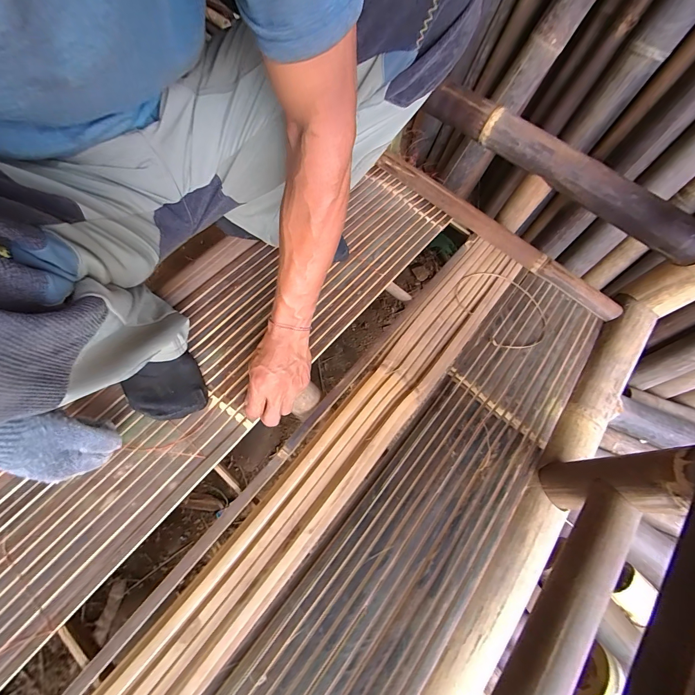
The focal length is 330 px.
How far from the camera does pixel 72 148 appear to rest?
0.882ft

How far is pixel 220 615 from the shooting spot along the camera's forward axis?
0.364m

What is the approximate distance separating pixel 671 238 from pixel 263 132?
0.618 metres

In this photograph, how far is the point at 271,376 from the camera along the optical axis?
0.412 metres

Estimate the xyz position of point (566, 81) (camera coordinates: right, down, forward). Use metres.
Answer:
(0.502, -0.607, 0.747)

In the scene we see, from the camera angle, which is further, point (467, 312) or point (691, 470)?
point (467, 312)

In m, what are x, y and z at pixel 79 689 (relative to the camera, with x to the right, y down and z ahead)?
(-0.279, 0.355, 0.339)

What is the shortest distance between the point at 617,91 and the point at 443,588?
95.4 centimetres

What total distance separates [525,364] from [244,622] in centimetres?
52.7

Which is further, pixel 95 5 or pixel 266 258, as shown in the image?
pixel 266 258

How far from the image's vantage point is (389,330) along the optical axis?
54.7 centimetres

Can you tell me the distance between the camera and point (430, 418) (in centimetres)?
48.6

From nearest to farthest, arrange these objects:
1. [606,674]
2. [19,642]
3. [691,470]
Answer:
[691,470], [19,642], [606,674]

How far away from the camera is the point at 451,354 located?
1.747 feet

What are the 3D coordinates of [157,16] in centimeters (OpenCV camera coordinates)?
(-11.9, -20.7, 20.5)

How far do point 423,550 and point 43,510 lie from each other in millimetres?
475

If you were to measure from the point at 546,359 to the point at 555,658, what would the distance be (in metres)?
0.400

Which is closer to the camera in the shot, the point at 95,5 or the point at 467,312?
the point at 95,5

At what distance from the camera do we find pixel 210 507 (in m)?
0.715

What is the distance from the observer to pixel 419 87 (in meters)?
0.344

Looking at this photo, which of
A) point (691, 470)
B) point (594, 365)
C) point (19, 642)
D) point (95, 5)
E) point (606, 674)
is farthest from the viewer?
point (594, 365)

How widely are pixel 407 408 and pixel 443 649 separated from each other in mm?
277

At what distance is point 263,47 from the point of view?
229 mm
